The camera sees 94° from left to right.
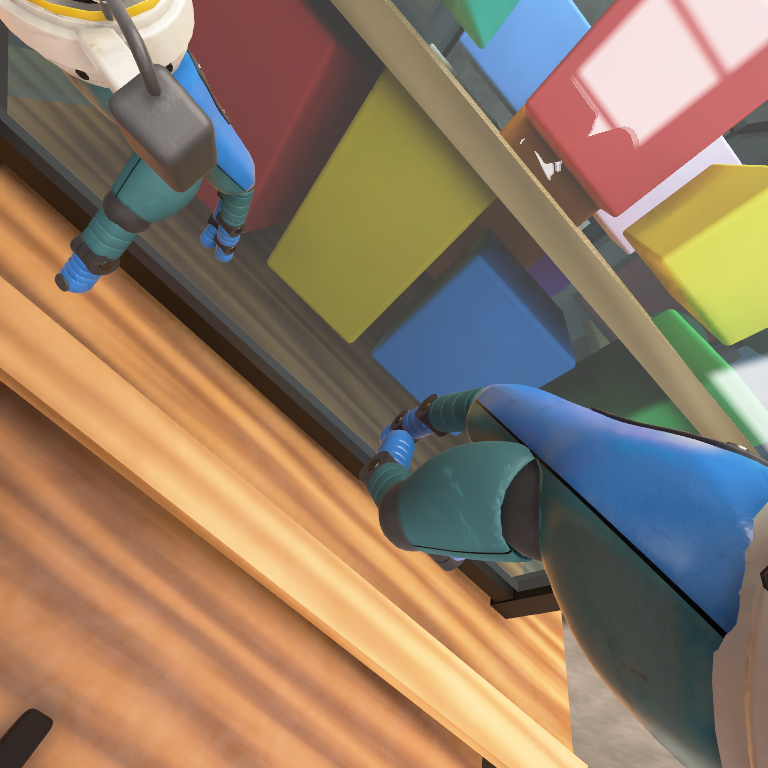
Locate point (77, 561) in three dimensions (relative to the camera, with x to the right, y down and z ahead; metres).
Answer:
(-0.266, 0.154, 0.308)

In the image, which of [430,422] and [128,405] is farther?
[128,405]

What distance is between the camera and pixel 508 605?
512mm

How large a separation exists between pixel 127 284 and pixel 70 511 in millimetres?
255

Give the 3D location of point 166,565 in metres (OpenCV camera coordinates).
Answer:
(-0.212, 0.177, 0.346)

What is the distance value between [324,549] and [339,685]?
149mm

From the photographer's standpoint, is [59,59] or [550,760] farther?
[550,760]

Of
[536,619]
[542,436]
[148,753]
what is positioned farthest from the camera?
[536,619]

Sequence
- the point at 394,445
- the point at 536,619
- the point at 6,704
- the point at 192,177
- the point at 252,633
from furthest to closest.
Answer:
1. the point at 536,619
2. the point at 252,633
3. the point at 6,704
4. the point at 394,445
5. the point at 192,177

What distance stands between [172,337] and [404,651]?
0.444 meters

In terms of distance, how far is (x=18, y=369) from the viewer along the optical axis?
0.298 m

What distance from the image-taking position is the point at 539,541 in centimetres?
7.2

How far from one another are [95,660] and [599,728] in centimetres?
186.4

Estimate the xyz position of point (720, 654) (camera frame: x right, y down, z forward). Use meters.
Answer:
(0.040, 0.032, 0.042)

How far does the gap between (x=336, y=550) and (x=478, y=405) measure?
35.6cm

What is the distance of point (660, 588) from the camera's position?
4.7cm

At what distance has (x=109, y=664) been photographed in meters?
0.288

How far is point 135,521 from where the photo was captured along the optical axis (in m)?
0.348

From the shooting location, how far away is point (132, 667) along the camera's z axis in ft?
0.969

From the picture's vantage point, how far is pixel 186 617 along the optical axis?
0.335 meters

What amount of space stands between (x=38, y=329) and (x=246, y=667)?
0.373 metres

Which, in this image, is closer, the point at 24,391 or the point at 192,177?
the point at 192,177

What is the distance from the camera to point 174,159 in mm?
90
